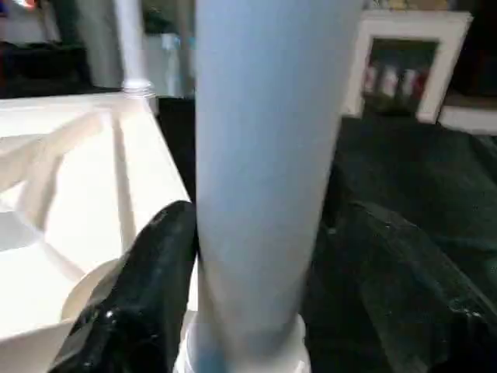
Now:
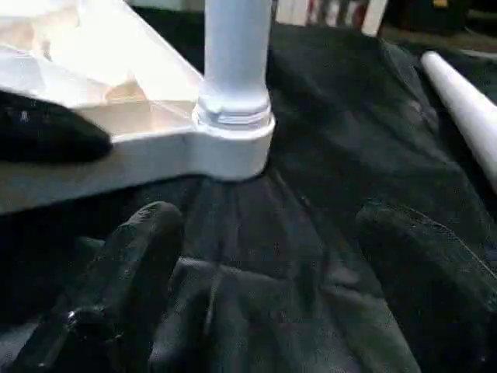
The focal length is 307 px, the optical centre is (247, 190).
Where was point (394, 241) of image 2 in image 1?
on the gripper
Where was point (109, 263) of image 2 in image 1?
on the gripper
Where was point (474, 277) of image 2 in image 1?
on the gripper
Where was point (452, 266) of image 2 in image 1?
on the gripper
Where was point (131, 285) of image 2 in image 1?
on the gripper
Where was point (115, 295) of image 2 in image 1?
on the gripper
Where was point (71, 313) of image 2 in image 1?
on the gripper
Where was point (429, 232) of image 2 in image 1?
on the gripper
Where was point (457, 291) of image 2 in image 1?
on the gripper
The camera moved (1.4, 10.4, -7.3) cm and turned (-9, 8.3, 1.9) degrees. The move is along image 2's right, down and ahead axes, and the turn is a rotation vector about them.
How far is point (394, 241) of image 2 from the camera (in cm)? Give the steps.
Match in image 1: it moves with the camera, so can't triangulate
Depth by eye ~ 8.2 cm
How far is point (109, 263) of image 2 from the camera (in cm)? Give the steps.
Match in image 1: it moves with the camera, so can't triangulate
Depth by eye ~ 6.9 cm
